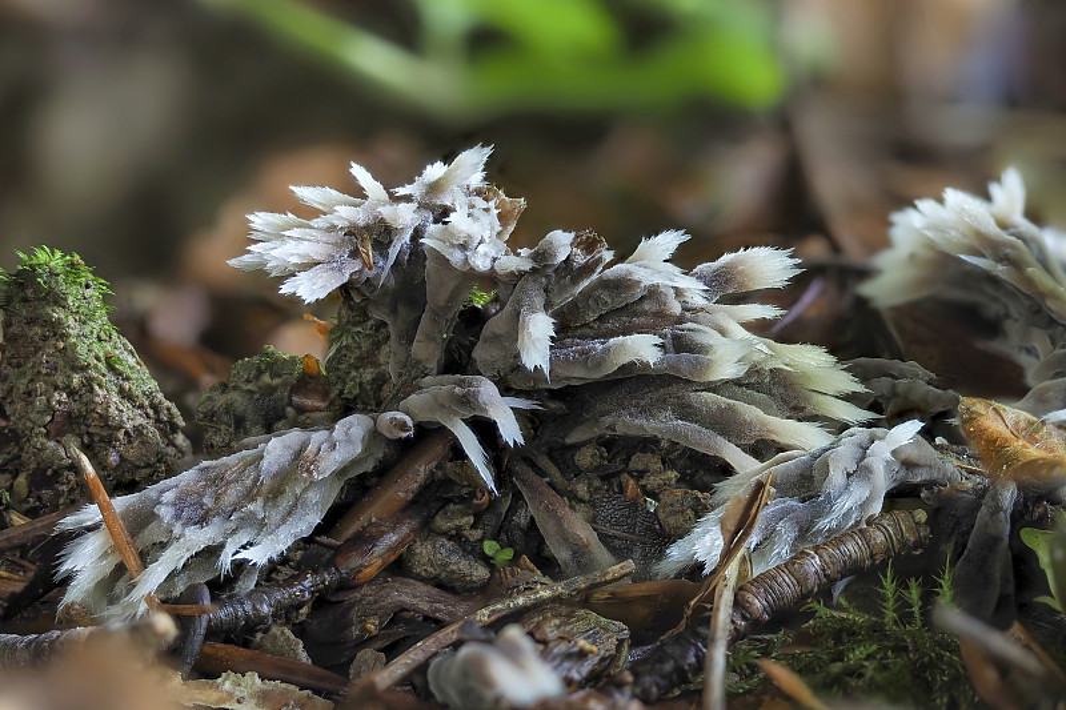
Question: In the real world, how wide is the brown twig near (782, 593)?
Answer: 0.4 cm

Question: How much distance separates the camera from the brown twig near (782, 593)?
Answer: 12.1 cm

